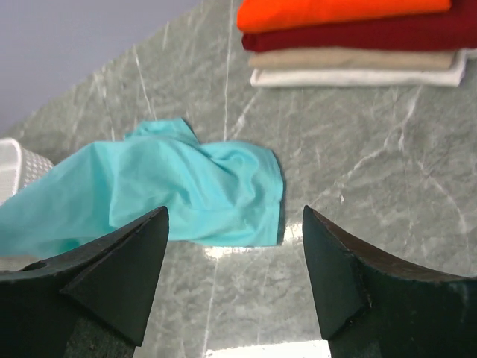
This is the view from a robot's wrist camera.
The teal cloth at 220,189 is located 9.9in from the end effector's fingertips.
